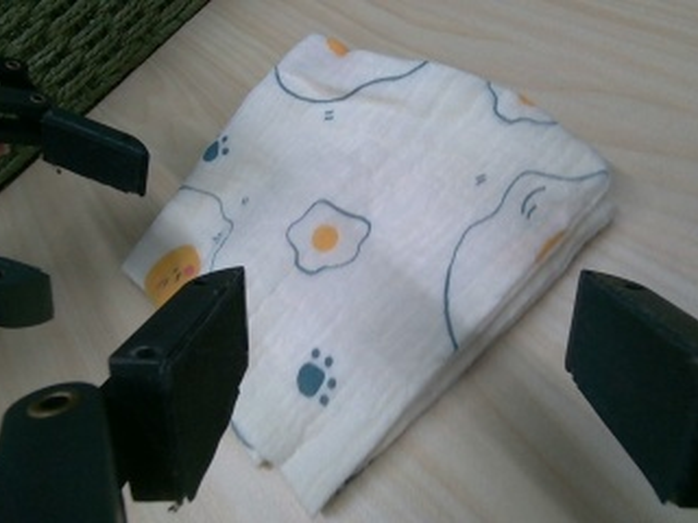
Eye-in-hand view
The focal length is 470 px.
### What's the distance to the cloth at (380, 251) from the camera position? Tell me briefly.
Seen from the camera, the cloth at (380, 251) lies at a depth of 16.2 cm.

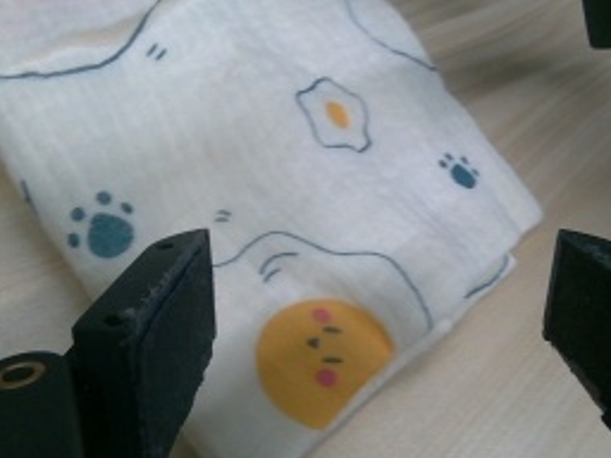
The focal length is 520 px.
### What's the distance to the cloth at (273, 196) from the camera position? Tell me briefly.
Seen from the camera, the cloth at (273, 196) lies at a depth of 14.5 cm.

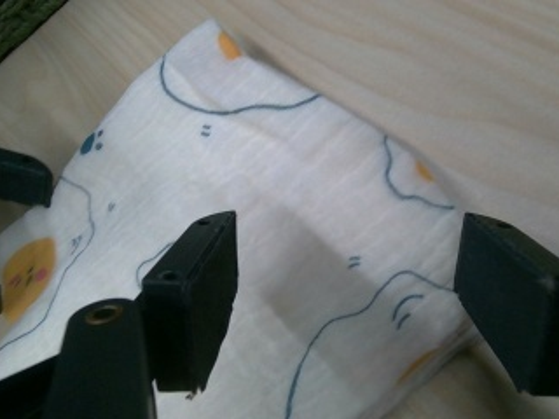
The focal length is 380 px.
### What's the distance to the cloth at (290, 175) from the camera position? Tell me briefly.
Seen from the camera, the cloth at (290, 175) lies at a depth of 13.6 cm.

